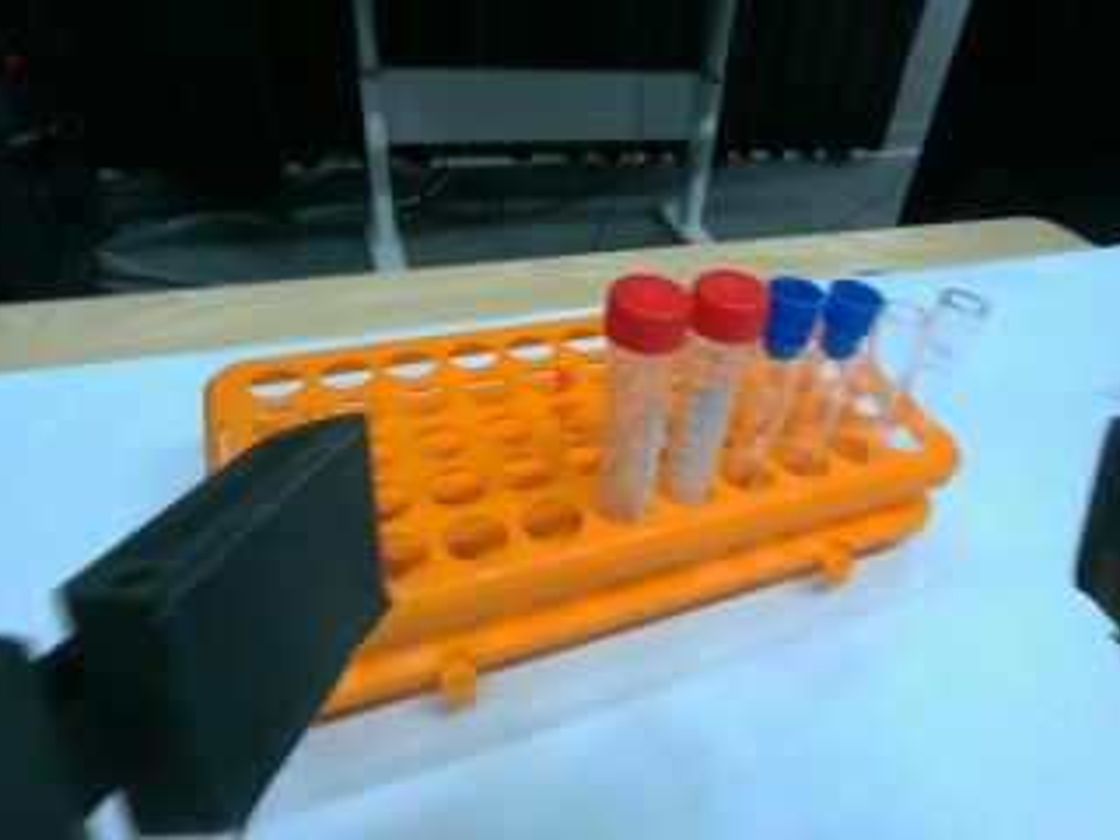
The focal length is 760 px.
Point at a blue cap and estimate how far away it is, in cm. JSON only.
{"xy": [796, 292], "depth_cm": 21.4}
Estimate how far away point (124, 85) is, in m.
1.508
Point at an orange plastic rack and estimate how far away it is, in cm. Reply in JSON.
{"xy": [519, 575], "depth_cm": 21.2}
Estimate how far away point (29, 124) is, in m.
1.365
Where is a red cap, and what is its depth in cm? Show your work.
Position in the image: (645, 323)
Edge pixels: (607, 313), (687, 313)
Size in pixels = 687 - 607 = 80 px
Physical size ≈ 1.9 cm
Depth = focal length * physical size / size in pixels = 760 * 1.9 / 80 = 18.1 cm
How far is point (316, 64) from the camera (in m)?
1.820
